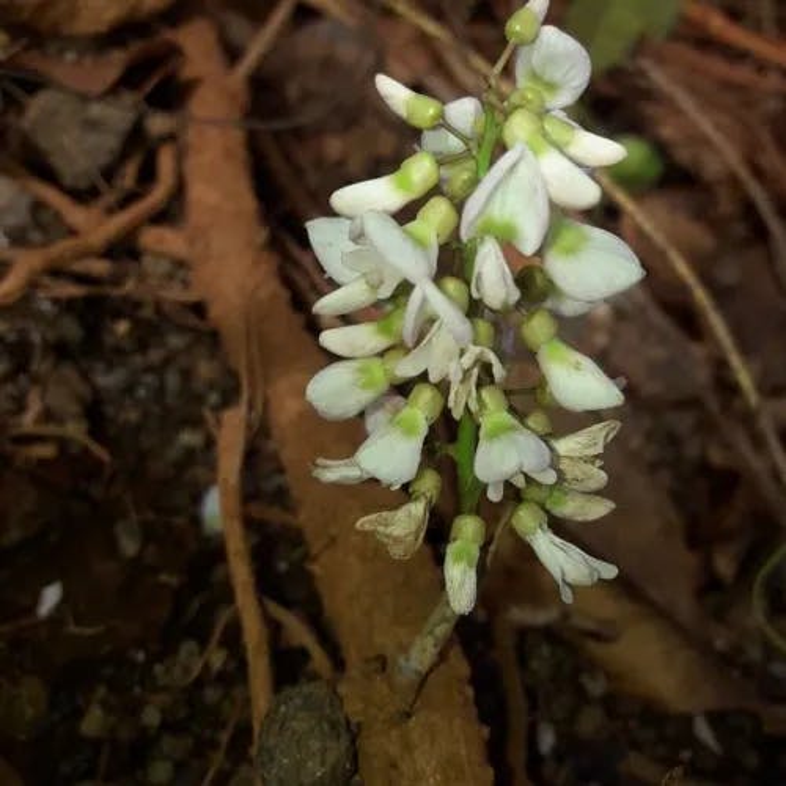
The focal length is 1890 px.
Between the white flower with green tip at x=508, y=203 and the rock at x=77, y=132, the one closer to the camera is the white flower with green tip.
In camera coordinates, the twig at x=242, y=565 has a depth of 314 millimetres.
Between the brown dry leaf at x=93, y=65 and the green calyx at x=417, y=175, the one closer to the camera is the green calyx.
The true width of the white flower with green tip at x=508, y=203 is 12 millimetres.
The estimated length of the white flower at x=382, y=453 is 16 millimetres.
